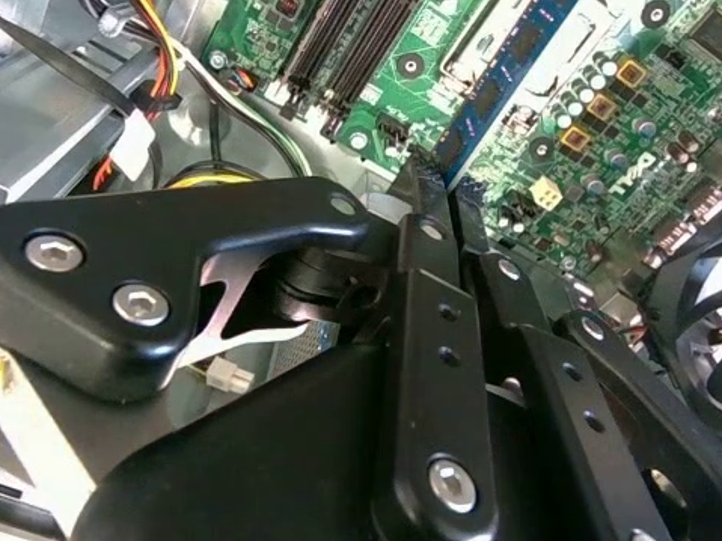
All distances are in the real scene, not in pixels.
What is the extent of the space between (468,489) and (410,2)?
0.716ft

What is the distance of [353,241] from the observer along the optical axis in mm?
110

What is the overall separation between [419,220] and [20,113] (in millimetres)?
129

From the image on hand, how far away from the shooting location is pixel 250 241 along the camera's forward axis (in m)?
0.095

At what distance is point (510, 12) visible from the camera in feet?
0.781

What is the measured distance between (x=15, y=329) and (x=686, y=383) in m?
0.228

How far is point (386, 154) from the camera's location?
285mm

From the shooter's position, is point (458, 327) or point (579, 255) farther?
point (579, 255)

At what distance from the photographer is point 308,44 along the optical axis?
24.8 centimetres

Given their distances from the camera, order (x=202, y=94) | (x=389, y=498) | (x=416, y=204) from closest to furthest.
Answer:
(x=389, y=498)
(x=416, y=204)
(x=202, y=94)

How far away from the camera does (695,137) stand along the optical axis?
0.862 feet

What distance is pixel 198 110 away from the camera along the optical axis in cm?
28.4

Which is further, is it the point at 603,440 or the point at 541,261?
the point at 541,261

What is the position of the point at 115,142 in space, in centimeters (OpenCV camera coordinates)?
(-8.1, -4.2, 19.8)

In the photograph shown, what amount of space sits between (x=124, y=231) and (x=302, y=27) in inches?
7.50

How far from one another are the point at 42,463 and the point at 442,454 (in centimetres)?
4.6

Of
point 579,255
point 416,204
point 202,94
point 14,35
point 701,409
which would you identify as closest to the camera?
point 416,204

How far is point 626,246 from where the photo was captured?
1.011ft

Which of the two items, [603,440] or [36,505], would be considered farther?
[36,505]

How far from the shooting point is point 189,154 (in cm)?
29.8

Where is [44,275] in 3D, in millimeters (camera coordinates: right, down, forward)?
(-37, 0, 71)

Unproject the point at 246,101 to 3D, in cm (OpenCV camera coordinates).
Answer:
(-5.3, -7.8, 27.4)
